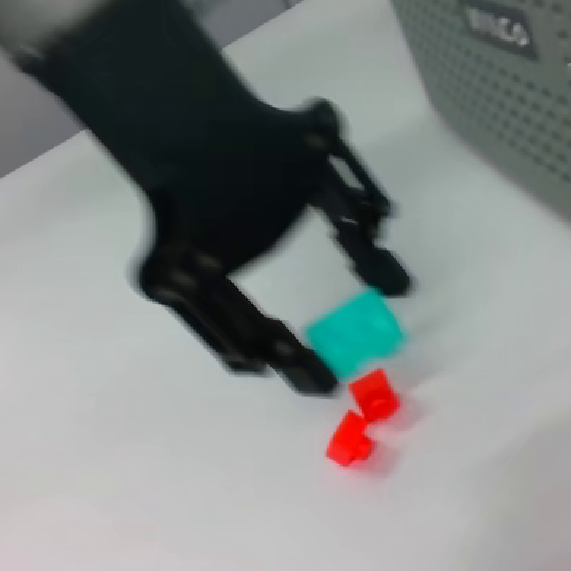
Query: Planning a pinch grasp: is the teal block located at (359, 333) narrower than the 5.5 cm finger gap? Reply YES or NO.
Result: YES
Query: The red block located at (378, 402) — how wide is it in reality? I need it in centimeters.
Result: Around 1.5 cm, I'd say.
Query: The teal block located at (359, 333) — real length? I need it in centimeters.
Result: Best guess, 3.2 cm.
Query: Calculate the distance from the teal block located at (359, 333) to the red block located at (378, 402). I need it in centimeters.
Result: Estimated: 3.2 cm.
